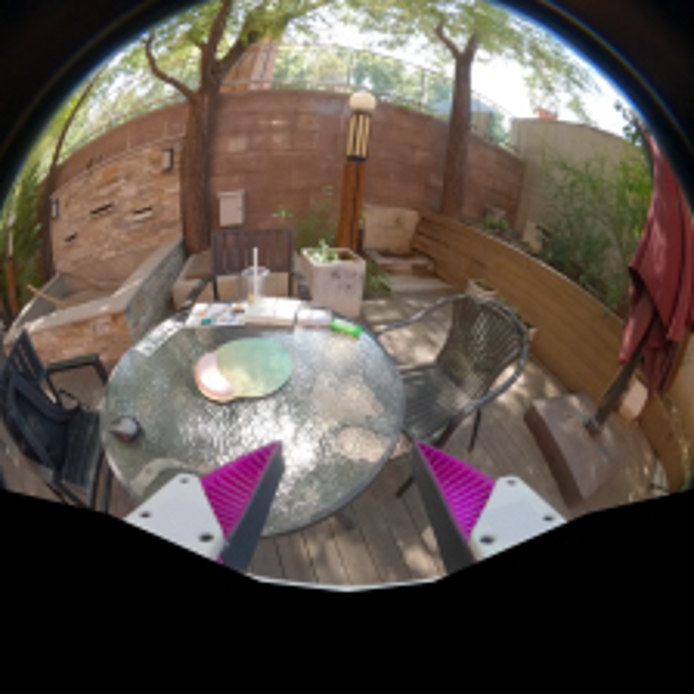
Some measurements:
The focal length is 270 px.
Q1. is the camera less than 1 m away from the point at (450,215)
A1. no

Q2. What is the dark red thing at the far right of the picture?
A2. It is a folded patio umbrella.

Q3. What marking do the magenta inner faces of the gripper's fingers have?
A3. Rows of thin parallel ridges

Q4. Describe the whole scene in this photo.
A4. This is a sunny outdoor patio with a round table, several chairs and a wooden deck floor. Tall walls, trees and other greenery surround the space. The gripper's two fingers reach in from the bottom of the picture.

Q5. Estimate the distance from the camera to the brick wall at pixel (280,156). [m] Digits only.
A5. 2.76

